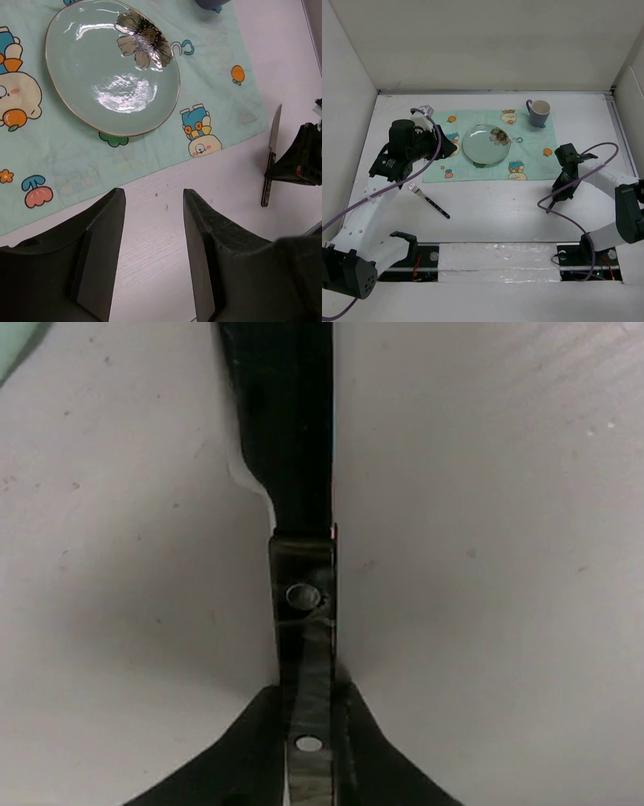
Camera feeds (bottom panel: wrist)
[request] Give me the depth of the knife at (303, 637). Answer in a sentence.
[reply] From the viewpoint of this photo, the knife at (303, 637) is 12.9 cm away.
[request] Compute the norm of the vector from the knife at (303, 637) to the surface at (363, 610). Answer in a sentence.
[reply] The distance of the knife at (303, 637) from the surface at (363, 610) is about 1.3 cm.
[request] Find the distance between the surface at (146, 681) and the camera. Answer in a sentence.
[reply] The image puts the surface at (146, 681) at a depth of 14.7 cm.
